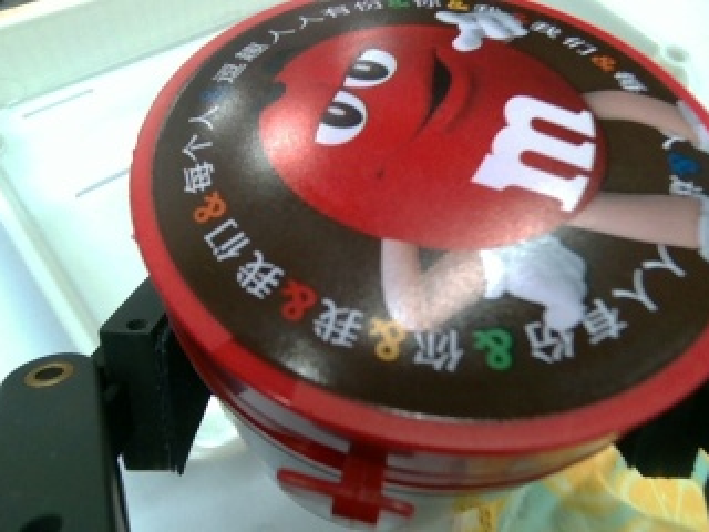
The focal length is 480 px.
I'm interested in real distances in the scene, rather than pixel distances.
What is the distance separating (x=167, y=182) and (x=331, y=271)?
25mm

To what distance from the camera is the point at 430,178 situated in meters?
0.06

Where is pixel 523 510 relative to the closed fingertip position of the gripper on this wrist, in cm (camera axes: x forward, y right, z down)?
(3.1, 4.4, 7.0)

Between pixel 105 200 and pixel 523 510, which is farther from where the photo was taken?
pixel 105 200

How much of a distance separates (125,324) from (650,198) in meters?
0.08

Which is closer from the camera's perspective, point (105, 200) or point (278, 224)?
point (278, 224)

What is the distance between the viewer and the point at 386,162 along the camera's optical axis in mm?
62

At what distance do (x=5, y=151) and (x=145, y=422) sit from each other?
0.675 feet

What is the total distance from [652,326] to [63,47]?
27.1 cm

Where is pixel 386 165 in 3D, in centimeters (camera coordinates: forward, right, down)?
(6.2, 0.4, -1.3)

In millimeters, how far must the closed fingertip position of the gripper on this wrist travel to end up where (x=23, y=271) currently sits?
164

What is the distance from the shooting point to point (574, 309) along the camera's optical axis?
0.175 feet

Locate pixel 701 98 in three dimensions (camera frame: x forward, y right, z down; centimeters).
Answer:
(31.2, 22.1, -10.7)

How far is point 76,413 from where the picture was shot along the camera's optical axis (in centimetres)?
6.0

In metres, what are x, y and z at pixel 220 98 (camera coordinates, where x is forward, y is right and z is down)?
(0.068, -0.019, -0.024)

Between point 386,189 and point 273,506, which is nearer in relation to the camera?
point 386,189

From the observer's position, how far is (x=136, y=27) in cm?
24.3

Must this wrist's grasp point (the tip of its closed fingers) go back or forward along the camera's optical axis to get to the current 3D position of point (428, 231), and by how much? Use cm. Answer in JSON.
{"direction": "back", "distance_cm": 5.4}

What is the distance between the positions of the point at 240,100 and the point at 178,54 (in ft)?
0.74

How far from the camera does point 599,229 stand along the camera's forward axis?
0.193ft

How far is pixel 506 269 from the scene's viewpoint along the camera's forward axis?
0.06m

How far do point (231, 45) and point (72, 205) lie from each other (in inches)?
6.76

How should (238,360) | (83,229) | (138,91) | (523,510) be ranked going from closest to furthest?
(238,360) → (523,510) → (83,229) → (138,91)

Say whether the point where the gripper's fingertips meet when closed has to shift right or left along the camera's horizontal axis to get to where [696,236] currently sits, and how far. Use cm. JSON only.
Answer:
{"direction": "right", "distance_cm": 3.6}

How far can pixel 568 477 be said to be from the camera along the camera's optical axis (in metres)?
0.14

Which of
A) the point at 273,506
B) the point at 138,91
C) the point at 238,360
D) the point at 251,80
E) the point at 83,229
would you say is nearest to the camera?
the point at 238,360

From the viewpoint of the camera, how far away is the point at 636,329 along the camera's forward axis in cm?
5.3
